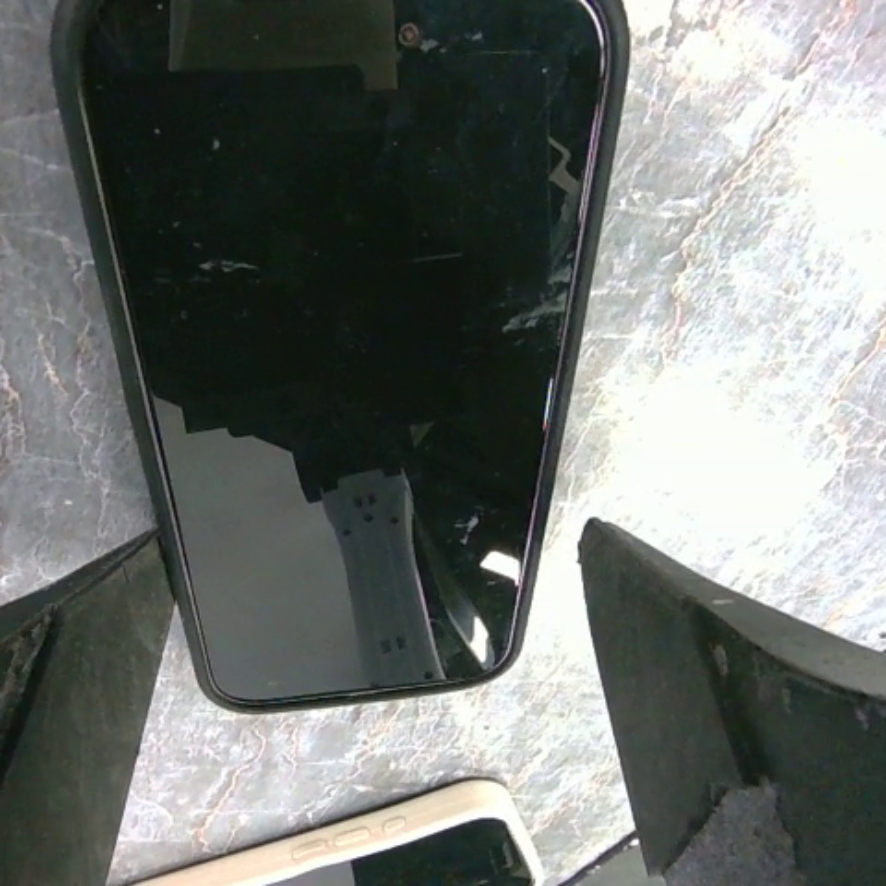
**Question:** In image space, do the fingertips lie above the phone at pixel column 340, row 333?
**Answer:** No.

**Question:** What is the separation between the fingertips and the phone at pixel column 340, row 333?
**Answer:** About 50 mm.

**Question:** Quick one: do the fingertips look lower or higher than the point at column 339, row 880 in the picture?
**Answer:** Higher.

